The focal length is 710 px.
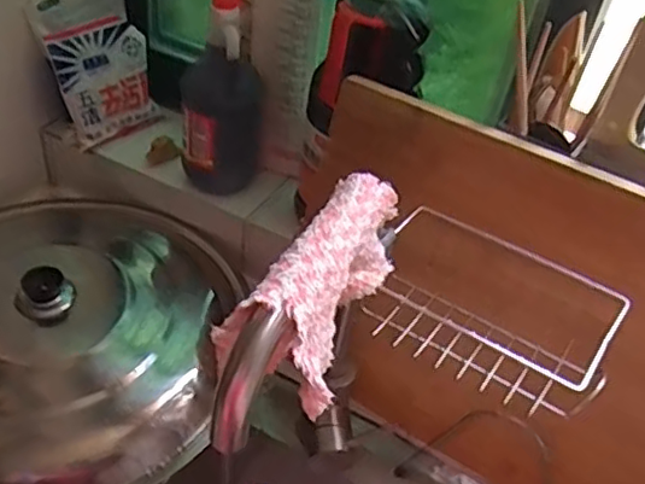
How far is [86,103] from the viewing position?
82.4 cm

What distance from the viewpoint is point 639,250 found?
54.6 centimetres

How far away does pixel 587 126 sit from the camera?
0.62 metres

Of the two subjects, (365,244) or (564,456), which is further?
(564,456)

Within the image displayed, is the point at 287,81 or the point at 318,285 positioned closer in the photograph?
the point at 318,285

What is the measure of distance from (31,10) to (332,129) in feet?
1.27

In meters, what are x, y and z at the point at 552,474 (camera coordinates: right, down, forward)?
(0.211, 0.215, 0.663)

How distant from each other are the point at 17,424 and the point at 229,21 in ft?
1.40

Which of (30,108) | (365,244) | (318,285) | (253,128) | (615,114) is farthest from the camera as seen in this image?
(30,108)

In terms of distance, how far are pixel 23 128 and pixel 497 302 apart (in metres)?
0.62

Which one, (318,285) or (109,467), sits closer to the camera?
(318,285)

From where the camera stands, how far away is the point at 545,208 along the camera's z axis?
57.8 cm

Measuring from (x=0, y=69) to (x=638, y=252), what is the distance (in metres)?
0.69

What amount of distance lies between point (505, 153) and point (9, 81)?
1.909 ft

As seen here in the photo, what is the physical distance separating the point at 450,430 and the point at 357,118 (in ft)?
1.00

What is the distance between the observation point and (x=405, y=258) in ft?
2.02

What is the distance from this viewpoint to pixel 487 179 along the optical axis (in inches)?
23.54

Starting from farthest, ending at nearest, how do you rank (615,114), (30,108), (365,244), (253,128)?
(30,108), (253,128), (615,114), (365,244)

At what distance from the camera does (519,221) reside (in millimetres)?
594

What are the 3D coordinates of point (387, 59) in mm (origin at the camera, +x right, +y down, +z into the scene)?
(57, -162, 643)

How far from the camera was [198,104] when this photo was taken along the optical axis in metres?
0.74

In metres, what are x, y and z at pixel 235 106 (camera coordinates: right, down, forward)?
(-0.091, -0.141, 0.740)

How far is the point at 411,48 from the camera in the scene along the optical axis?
643mm
